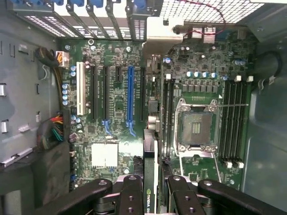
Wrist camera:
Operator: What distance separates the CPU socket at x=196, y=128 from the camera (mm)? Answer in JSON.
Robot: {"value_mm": 308}
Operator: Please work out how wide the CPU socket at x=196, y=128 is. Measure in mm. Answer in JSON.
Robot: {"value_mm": 78}
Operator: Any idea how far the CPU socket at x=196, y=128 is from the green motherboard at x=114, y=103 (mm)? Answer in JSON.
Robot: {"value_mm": 149}
